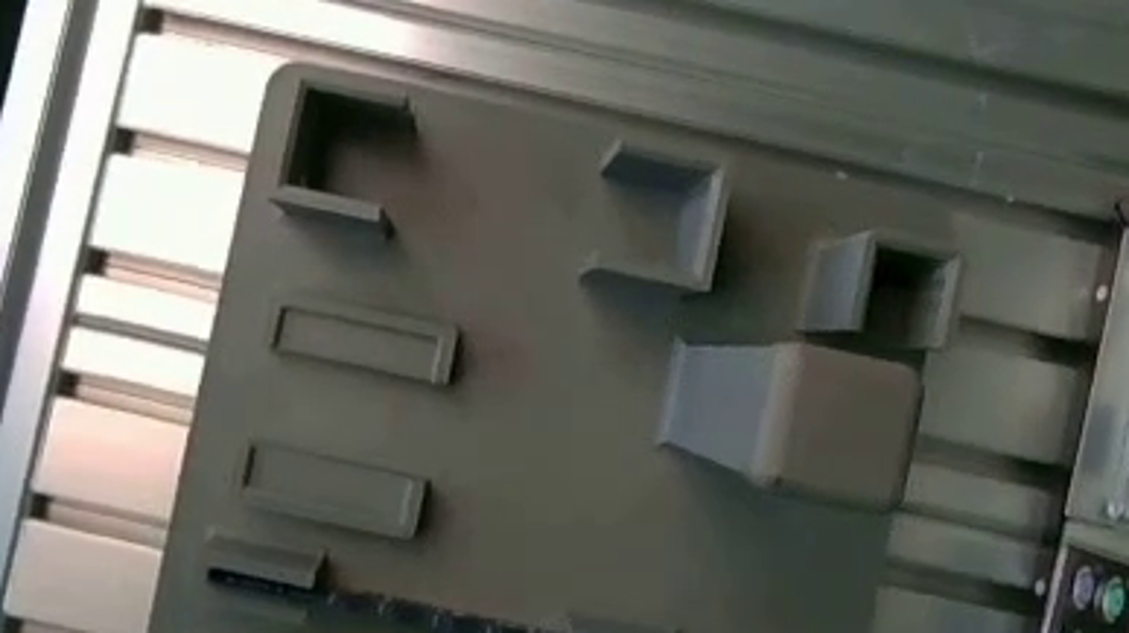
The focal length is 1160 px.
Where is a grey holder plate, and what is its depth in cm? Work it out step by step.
Location: (436, 511)
Edges: (203, 386), (884, 536)
Span in pixels = √((884 - 203)² + (536 - 386)²) = 697 px
Real span ≈ 21.6 cm
Depth = focal length · real span / span in pixels = 1160 · 21.6 / 697 = 35.9 cm
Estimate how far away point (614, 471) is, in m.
0.358
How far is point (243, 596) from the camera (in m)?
0.342
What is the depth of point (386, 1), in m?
0.371
